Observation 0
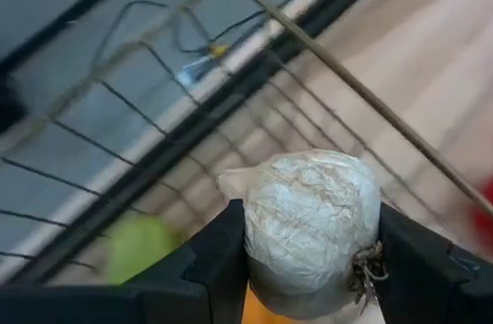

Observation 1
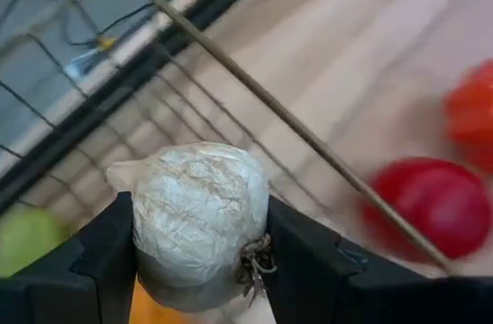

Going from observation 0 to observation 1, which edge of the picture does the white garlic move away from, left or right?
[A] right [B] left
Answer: A
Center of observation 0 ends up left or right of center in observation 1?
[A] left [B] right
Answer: A
